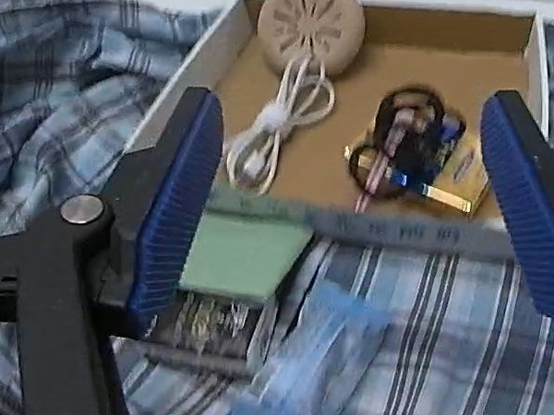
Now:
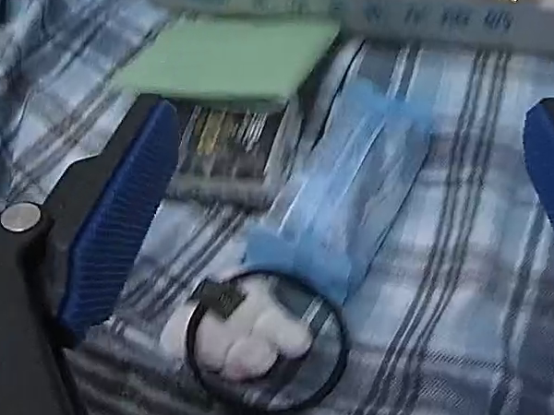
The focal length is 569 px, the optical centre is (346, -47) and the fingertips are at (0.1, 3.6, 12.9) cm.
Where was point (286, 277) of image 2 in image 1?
out of view
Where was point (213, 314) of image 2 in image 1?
out of view
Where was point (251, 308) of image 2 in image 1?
out of view
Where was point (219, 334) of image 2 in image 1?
out of view
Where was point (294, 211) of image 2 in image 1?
[270, 387]
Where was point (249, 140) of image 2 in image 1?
[234, 328]
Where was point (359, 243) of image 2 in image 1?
[322, 413]
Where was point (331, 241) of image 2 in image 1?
[300, 412]
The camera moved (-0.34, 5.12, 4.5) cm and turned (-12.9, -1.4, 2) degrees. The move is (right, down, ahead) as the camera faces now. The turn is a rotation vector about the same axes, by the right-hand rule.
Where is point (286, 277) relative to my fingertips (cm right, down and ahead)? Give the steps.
In image 1: out of view, so can't triangulate
Depth ≈ 17.9 cm
Right of the camera ≈ -2.1 cm
Down from the camera ≈ 11.6 cm
Offset = (right, down, depth) - fingertips = (-2.1, 11.6, 17.9) - (0.1, 3.6, 12.9) = (-2.2, 8.0, 5.0) cm
Is that point where the fingertips would close? no
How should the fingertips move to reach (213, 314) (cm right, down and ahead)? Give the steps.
In image 1: out of view, so can't triangulate
Depth ≈ 15.7 cm
Right of the camera ≈ -4.4 cm
Down from the camera ≈ 12.0 cm
Offset = (right, down, depth) - fingertips = (-4.4, 12.0, 15.7) - (0.1, 3.6, 12.9) = (-4.5, 8.4, 2.8) cm
Is that point where the fingertips would close? no
